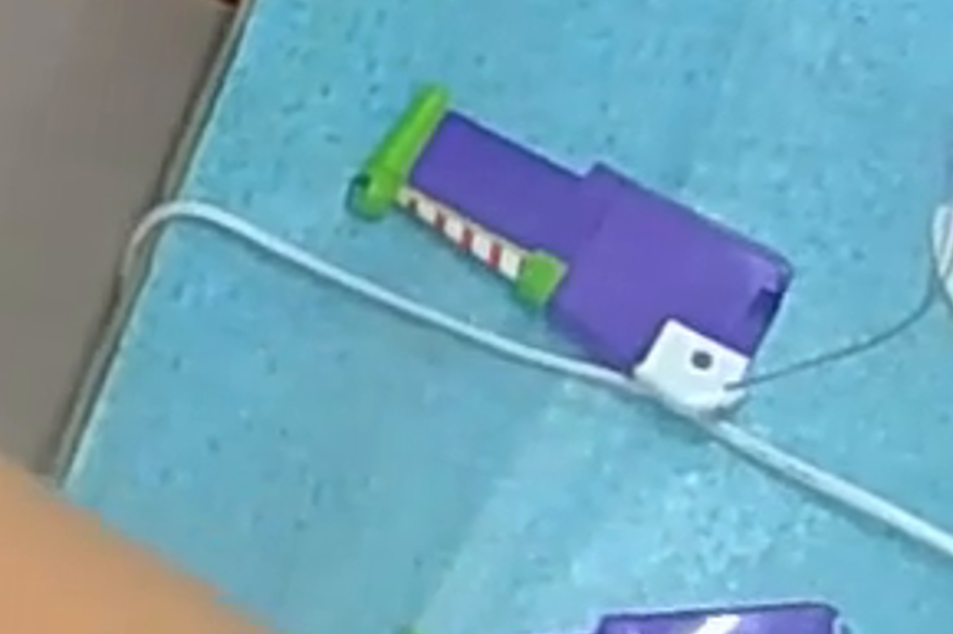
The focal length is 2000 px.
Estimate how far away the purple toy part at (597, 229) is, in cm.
54.5
